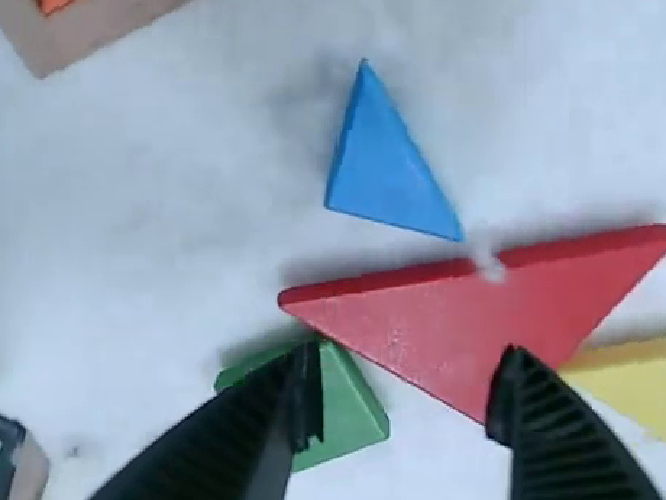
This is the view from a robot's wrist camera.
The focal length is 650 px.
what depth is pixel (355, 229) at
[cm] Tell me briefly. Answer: In camera coordinates, pixel (355, 229) has a depth of 16.1 cm.
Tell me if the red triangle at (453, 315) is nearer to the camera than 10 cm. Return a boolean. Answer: False
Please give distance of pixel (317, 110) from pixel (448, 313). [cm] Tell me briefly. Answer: The distance separating pixel (317, 110) and pixel (448, 313) is roughly 5.8 cm.
